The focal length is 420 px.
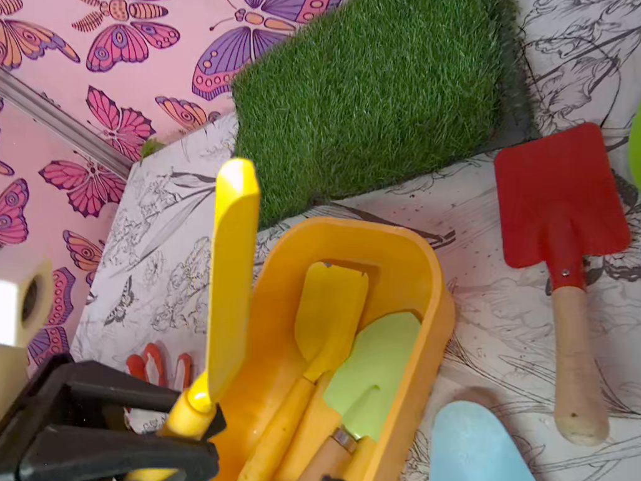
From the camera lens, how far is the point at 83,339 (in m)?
0.658

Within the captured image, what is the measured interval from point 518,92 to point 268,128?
11.18 inches

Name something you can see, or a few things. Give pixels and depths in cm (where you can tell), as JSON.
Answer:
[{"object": "smaller yellow shovel", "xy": [331, 315], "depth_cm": 38.3}, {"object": "pale green shovel", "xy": [375, 371], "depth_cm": 35.0}, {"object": "box", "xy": [415, 268]}]

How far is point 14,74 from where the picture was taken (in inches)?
27.72

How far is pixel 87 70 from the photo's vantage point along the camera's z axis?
68.4 centimetres

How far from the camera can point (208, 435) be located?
0.618ft

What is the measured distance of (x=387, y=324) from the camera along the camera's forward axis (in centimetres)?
36.3

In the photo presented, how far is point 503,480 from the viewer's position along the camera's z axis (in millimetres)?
279

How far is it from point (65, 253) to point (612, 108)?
82.6 cm

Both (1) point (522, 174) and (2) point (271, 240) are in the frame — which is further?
(2) point (271, 240)

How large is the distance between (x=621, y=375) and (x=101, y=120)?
846mm

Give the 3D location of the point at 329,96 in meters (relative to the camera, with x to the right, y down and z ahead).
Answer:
(0.004, -0.148, 0.491)

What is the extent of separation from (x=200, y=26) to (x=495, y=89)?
41.7 cm

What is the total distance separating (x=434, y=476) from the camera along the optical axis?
0.963 ft

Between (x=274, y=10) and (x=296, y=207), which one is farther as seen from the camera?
(x=274, y=10)

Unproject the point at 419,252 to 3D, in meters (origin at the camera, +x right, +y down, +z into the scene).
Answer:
(0.066, 0.009, 0.319)

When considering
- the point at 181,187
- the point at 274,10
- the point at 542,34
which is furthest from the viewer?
the point at 181,187

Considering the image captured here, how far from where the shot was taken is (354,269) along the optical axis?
40.4 centimetres
